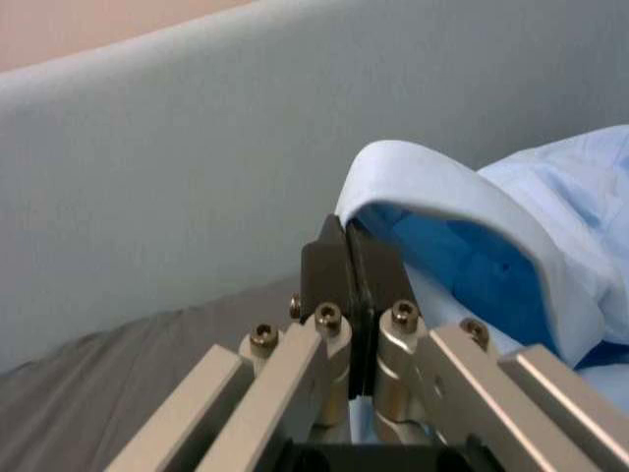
> Distance of pixel (x=200, y=137) from the lens, in inches?
21.7 inches
> What's the camera's distance to pixel (x=45, y=266), in inches?
22.2 inches
> Is pixel (x=306, y=339) farther from the camera than pixel (x=102, y=96)?
no
> At what distance from the camera does pixel (x=166, y=432) appear, in inches?
2.4 inches
